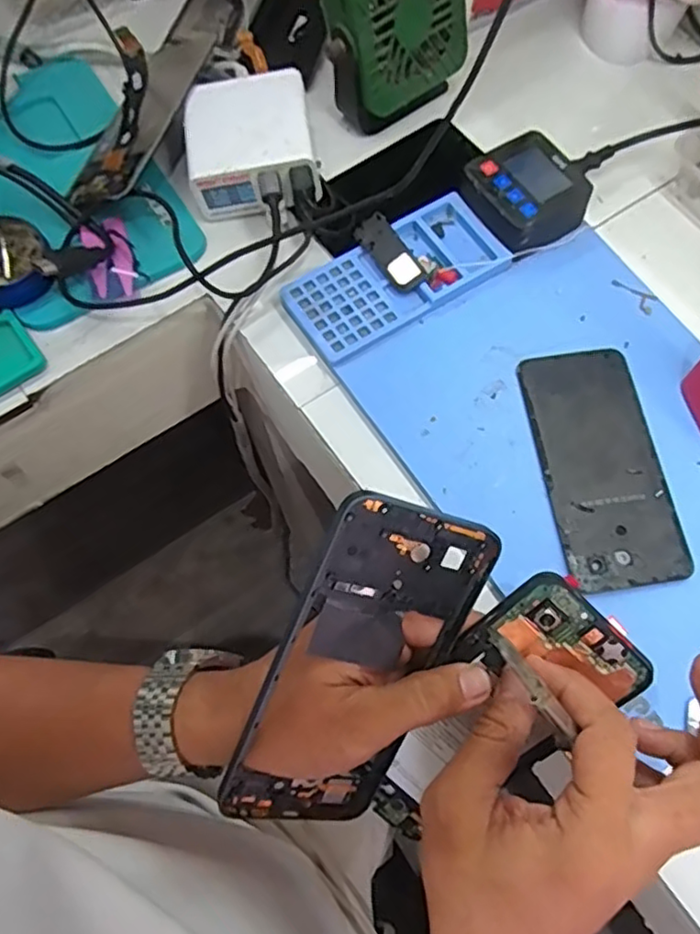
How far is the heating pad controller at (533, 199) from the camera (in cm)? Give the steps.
Edge pixels: (490, 151), (566, 235)
Real span ≈ 8.0 cm
Apparent span = √((566 - 490)² + (235 - 151)²) = 113 px
Focal length ≈ 630 px
Distance from the camera = focal length × real span / apparent span = 630 × 8.0 / 113 = 44.6 cm
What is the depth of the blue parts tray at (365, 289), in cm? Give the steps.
Edge pixels: (299, 330), (481, 222)
Real span ≈ 14.5 cm
Apparent span = √((481 - 299)² + (330 - 222)²) = 212 px
Distance from the camera = focal length × real span / apparent span = 630 × 14.5 / 212 = 43.1 cm
